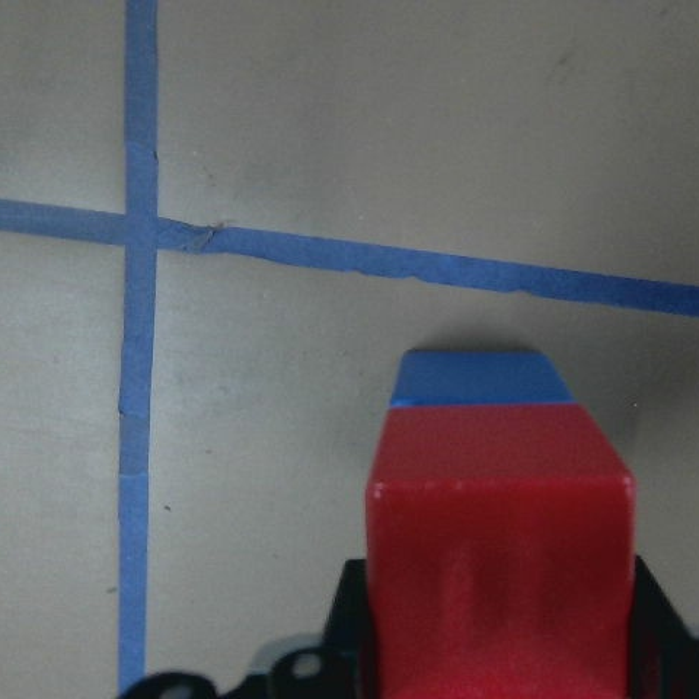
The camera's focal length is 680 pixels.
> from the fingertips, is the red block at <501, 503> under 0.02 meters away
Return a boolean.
false
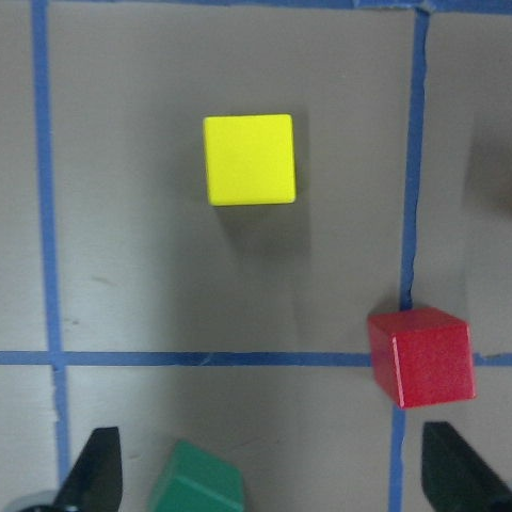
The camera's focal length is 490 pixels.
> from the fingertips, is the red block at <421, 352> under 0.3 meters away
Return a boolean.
true
